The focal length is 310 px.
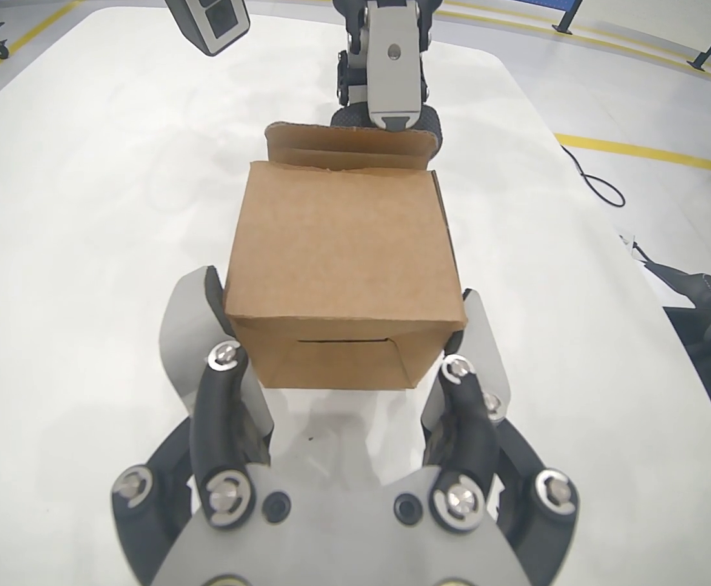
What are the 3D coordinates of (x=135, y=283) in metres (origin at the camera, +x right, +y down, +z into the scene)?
(-0.133, -0.005, 0.179)

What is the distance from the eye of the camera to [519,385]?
18.3 centimetres

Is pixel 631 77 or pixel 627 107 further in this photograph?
pixel 631 77

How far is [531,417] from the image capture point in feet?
0.57

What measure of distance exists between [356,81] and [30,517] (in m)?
0.27

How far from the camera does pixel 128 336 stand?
162mm

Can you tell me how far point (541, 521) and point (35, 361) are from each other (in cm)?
22.5

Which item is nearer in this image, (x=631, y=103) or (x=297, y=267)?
(x=297, y=267)

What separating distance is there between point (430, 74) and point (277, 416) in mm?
436

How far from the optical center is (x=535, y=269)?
9.24 inches

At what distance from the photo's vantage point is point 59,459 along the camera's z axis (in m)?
0.13

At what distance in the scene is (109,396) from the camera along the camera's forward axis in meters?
0.14

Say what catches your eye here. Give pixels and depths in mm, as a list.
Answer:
- carton (344,254): 107 mm

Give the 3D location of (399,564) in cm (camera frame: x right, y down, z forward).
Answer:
(0.8, 4.7, 5.2)

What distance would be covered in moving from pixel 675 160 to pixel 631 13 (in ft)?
6.32

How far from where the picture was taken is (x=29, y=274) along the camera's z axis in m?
0.17

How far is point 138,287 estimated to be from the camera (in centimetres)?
17.8

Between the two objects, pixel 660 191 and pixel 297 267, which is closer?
pixel 297 267
